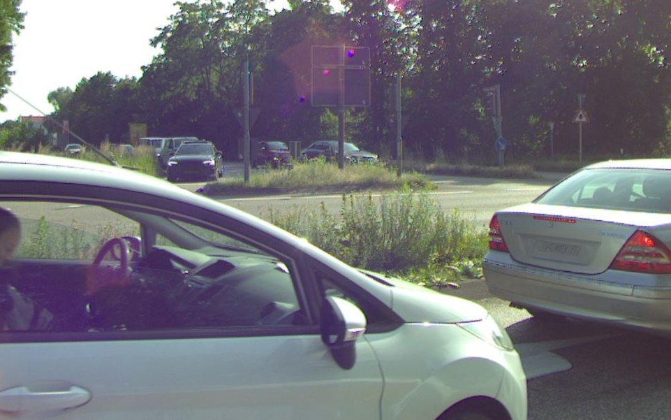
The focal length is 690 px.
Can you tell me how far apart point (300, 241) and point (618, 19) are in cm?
4557

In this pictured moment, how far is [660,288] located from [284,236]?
346 centimetres

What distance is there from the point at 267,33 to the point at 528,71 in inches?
972

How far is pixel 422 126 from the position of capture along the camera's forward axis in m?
50.2

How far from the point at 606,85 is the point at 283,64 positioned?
23978mm

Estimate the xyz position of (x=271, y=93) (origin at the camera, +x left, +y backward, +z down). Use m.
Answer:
(6.16, -64.66, -10.61)

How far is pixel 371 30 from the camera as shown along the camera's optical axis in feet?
161

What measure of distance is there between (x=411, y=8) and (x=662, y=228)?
47.5 metres

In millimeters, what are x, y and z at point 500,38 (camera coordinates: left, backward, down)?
(-11050, -47697, -11245)

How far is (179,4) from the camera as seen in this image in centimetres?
6797

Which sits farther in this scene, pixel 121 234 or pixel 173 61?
pixel 173 61

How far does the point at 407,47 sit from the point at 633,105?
696 inches

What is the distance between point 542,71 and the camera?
46.8m

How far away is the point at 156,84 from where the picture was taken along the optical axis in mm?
68571

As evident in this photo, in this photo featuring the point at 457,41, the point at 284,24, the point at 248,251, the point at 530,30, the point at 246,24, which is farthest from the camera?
the point at 246,24

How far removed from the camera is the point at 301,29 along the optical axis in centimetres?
5481

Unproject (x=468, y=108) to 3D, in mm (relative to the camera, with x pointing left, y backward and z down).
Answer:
(-9640, -51663, -7190)

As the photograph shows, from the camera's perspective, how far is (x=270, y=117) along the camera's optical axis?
6409 centimetres

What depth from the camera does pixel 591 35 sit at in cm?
4496

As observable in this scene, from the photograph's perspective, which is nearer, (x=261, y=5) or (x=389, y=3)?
(x=389, y=3)

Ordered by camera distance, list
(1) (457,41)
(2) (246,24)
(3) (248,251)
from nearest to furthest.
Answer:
(3) (248,251)
(1) (457,41)
(2) (246,24)

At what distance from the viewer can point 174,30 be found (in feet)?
227

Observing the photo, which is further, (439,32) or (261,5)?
(261,5)
